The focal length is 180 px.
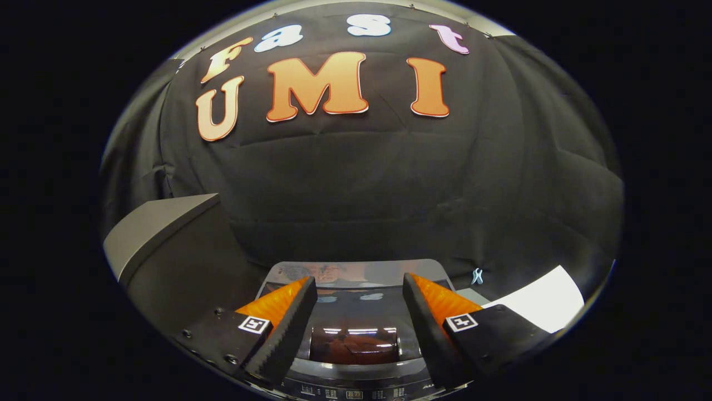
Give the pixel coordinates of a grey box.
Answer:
(161, 223)

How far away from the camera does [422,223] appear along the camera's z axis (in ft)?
2.401

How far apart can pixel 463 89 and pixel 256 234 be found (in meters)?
1.178

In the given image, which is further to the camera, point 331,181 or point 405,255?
point 405,255

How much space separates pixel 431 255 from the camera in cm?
81.1

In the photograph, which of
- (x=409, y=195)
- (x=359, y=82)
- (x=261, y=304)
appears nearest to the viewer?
(x=261, y=304)

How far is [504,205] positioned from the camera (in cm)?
72.1

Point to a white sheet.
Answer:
[542, 303]

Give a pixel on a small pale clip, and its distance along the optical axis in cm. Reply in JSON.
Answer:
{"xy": [476, 275], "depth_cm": 89.9}

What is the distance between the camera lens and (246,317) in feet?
0.205

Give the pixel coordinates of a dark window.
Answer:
[353,345]

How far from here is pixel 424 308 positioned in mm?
88

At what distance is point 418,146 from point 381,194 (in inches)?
9.76

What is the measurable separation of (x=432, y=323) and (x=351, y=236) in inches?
26.68

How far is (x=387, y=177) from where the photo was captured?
2.112 feet

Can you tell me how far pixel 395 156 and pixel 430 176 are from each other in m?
0.167

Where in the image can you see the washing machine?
(356, 384)

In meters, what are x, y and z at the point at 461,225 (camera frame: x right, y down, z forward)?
(0.483, 0.126, 0.755)

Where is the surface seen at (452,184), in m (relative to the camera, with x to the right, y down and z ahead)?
(0.376, -0.086, 0.666)

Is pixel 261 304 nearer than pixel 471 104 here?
Yes

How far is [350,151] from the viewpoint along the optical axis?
0.600 meters

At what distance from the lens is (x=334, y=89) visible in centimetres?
49.9
